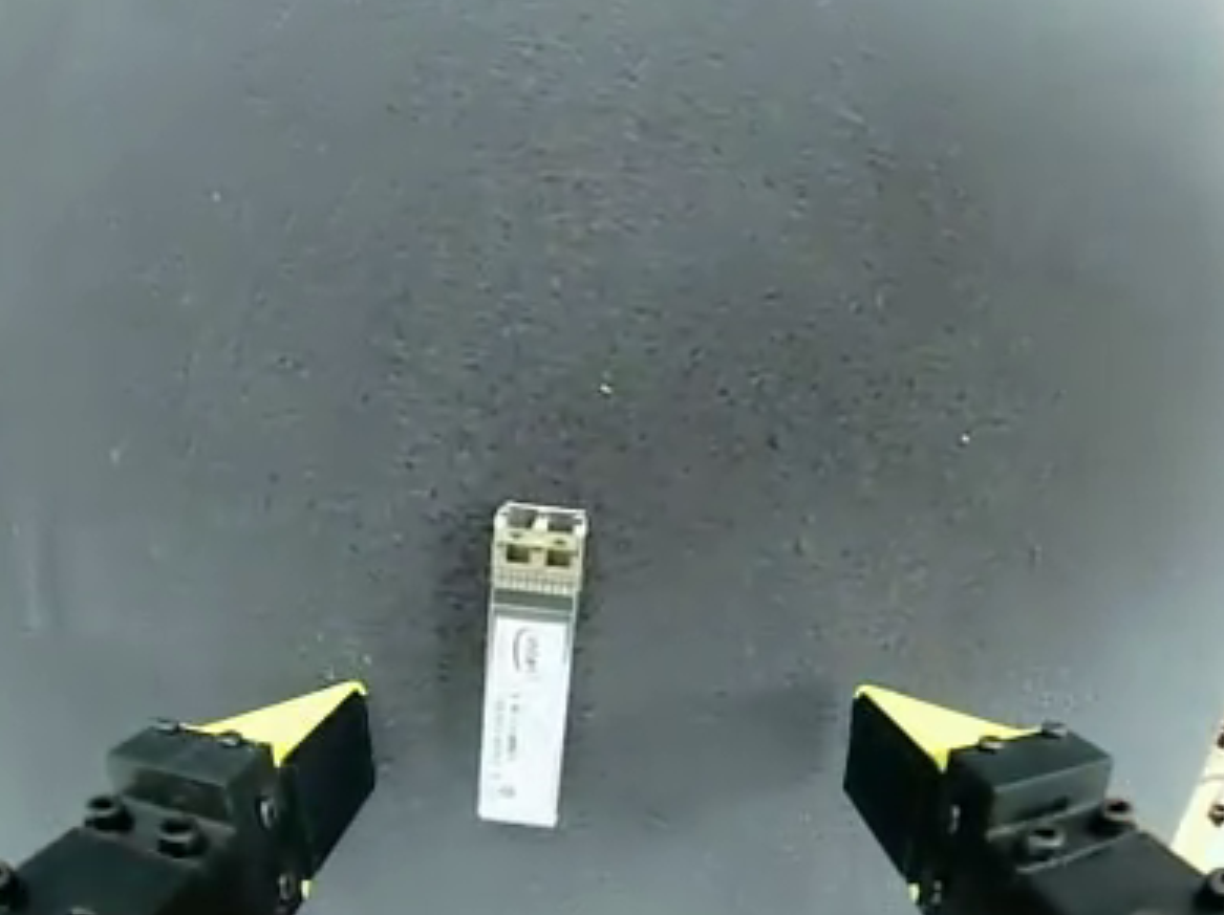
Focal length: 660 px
narrower than 3 centimeters, the module at (x=530, y=705)? Format: JSON Answer: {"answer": true}
